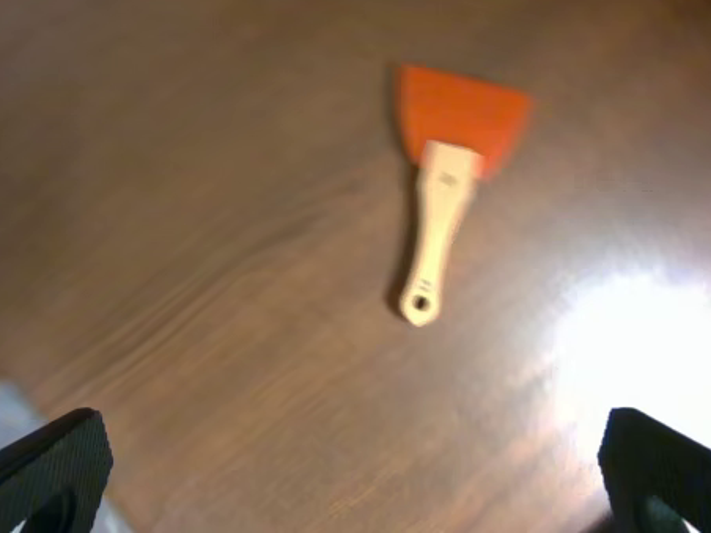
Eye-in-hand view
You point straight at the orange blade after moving 81 millimeters right and 9 millimeters up.
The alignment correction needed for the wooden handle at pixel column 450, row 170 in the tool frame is 72 millimeters right and 28 millimeters down.
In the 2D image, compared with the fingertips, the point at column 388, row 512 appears lower.
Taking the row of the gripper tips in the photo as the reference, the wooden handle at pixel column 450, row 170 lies above it.
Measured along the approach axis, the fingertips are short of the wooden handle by 279 millimeters.
